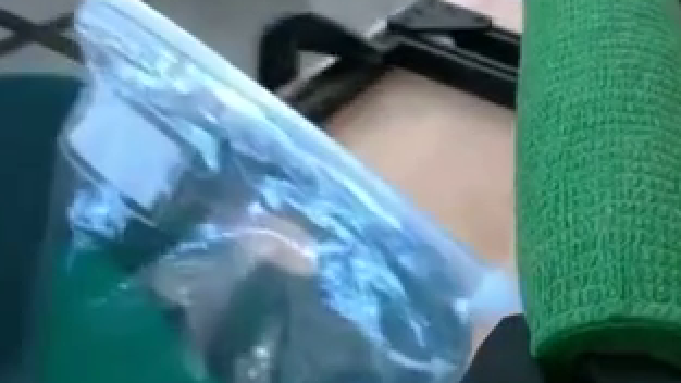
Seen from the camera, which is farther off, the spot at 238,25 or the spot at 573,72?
The spot at 238,25.
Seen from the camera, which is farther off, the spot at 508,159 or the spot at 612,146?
The spot at 508,159.
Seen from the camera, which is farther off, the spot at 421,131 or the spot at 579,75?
The spot at 421,131.
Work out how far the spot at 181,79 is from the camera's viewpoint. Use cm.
19.9 cm.
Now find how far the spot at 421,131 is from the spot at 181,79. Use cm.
26.7 cm.
